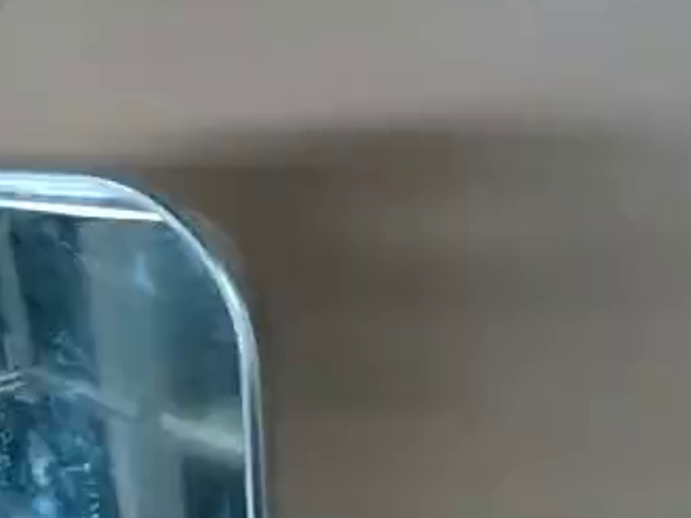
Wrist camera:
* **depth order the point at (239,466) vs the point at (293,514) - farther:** the point at (293,514)
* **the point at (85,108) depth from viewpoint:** 0.342 meters
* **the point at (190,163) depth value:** 0.337 meters
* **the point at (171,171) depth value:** 0.340 meters
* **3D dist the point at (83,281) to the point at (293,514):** 0.218 meters
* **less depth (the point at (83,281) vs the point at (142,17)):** the point at (83,281)
